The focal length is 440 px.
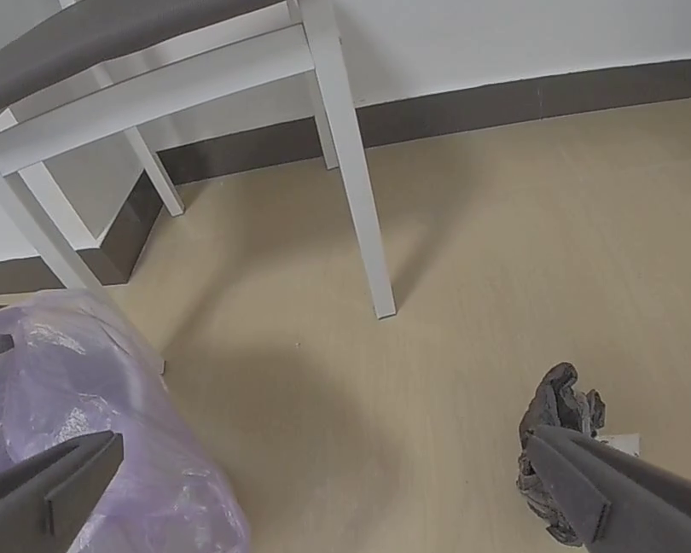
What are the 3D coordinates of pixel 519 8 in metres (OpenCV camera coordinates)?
(0.311, -0.454, 0.652)

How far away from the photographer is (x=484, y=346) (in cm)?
53.6

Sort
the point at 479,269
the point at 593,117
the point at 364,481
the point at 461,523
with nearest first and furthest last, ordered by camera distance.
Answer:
the point at 461,523 < the point at 364,481 < the point at 479,269 < the point at 593,117

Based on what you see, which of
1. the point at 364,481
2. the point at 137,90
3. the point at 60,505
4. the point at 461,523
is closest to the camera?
the point at 60,505

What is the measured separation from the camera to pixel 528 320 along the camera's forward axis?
54.4 cm

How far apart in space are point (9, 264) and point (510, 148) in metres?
0.977

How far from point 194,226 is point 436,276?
1.535ft

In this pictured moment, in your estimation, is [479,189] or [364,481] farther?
[479,189]

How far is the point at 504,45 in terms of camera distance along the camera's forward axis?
2.306 ft

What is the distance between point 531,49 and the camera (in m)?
0.706

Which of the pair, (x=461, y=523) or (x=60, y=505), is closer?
(x=60, y=505)

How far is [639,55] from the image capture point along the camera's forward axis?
0.703m

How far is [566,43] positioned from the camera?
0.695 meters

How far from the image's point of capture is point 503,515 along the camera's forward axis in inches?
16.08

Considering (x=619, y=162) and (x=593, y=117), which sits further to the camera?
(x=593, y=117)

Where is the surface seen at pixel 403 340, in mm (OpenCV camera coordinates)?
(75, 82, 566)

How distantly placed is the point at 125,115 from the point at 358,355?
1.275ft

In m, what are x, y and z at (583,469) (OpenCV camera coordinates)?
(0.048, 0.040, 0.081)

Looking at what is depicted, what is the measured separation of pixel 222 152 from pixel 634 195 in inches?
30.25

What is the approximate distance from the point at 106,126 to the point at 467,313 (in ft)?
1.538

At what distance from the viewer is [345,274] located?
2.163 ft

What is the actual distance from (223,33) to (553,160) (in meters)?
0.630

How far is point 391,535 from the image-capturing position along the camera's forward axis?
0.419 m
